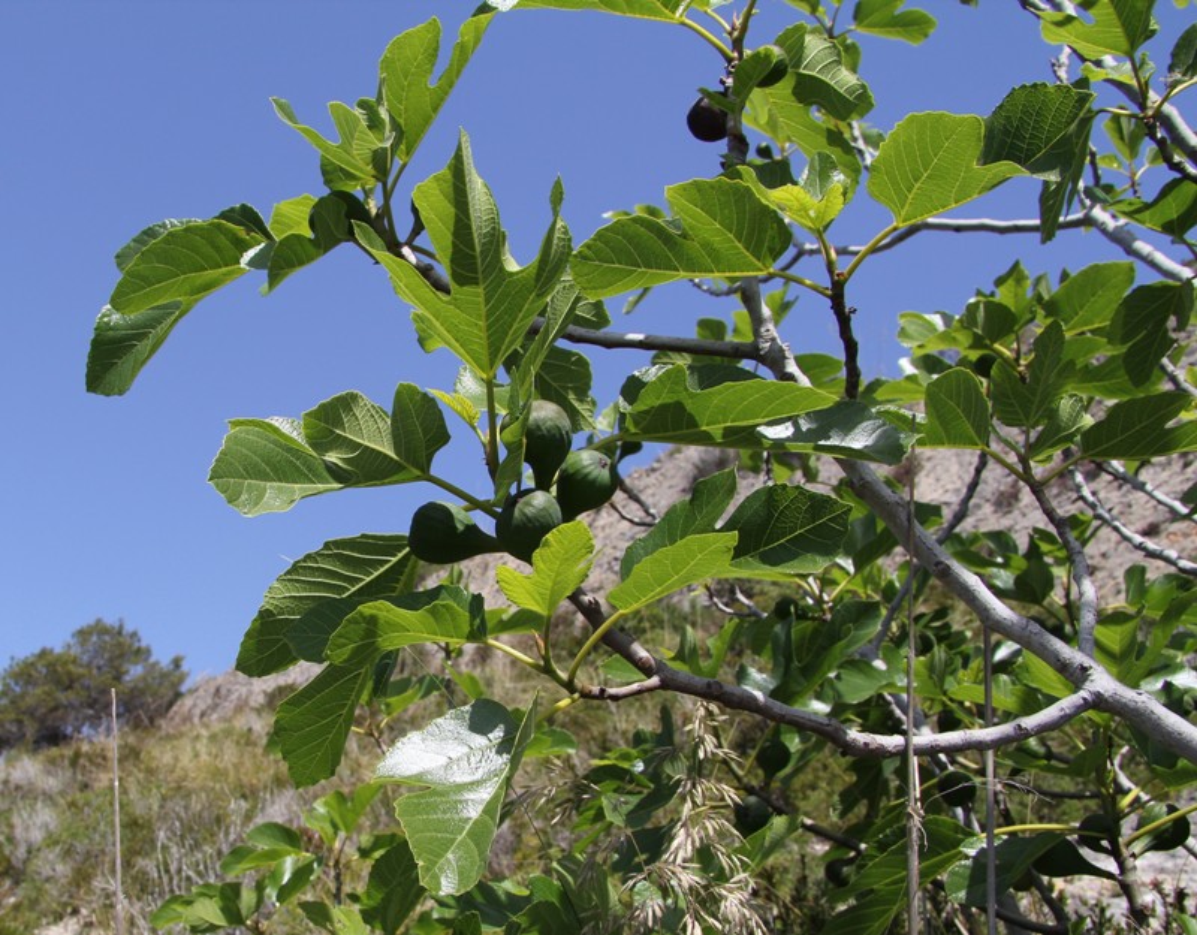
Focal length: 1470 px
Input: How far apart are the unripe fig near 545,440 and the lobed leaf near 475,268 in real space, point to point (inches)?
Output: 5 in
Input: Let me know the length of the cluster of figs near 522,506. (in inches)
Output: 5 in
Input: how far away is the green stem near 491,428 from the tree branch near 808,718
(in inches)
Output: 10 in
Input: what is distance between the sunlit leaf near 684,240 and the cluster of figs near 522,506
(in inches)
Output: 8 in
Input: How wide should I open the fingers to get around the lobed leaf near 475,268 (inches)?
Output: 4 in
